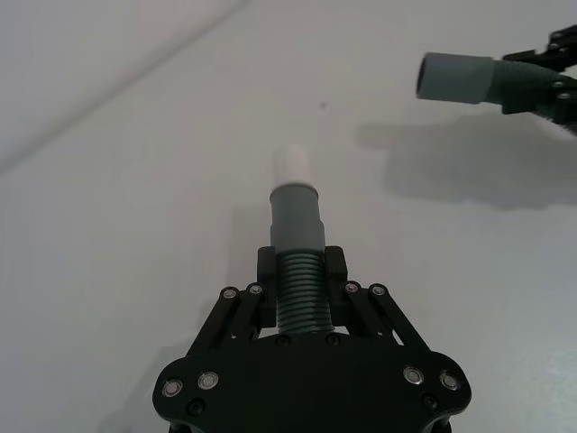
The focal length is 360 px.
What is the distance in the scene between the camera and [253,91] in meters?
0.231

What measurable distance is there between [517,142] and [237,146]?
0.602 ft

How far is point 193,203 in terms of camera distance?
0.185m

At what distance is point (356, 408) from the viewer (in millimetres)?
87

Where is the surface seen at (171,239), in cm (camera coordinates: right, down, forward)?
(-5.7, 1.1, 17.5)

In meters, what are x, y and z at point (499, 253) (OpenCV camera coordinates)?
(0.109, 0.018, 0.181)

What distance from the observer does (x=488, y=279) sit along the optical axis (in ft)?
0.564

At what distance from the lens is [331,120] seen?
8.76 inches

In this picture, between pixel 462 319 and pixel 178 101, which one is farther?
pixel 178 101

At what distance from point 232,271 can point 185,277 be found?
22mm

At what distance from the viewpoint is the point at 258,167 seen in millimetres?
199

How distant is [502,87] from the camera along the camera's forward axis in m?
0.189

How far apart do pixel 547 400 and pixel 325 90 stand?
0.666ft

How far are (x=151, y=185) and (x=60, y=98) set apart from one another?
10.3 centimetres

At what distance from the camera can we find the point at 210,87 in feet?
0.764

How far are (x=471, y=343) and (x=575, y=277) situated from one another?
74 mm

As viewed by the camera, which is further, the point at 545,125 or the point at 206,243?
the point at 545,125

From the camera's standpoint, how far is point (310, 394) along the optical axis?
0.090m

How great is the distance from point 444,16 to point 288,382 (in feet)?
1.134

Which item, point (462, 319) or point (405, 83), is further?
point (405, 83)

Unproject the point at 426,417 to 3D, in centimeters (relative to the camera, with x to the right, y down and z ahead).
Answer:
(3.4, 4.9, 8.6)
